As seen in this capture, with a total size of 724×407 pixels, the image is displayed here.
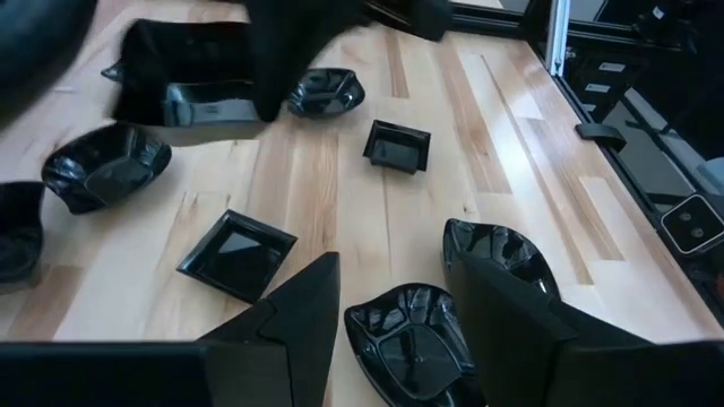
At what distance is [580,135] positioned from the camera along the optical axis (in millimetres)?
450

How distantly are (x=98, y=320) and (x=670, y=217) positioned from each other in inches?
18.88

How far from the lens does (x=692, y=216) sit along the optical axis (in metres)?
0.325

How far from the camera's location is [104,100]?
1.238ft

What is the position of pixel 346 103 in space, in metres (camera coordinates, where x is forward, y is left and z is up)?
(0.393, 0.019, 0.111)

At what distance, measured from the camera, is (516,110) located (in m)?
0.470

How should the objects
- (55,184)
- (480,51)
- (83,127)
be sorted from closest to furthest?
(55,184) < (83,127) < (480,51)

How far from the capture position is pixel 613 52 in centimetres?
62.3

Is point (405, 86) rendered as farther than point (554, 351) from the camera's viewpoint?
Yes

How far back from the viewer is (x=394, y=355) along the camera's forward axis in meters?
0.232

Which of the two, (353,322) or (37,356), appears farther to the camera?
(353,322)

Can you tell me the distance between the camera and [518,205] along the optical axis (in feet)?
1.175

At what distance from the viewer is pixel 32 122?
342 mm

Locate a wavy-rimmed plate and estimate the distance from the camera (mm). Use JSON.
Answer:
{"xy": [410, 340], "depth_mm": 238}

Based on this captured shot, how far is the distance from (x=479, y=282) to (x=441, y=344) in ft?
0.568

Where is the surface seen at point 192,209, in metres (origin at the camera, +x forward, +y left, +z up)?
(0.303, 0.142, -0.002)

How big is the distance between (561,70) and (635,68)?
21.2cm

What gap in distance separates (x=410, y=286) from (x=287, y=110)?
0.254 metres
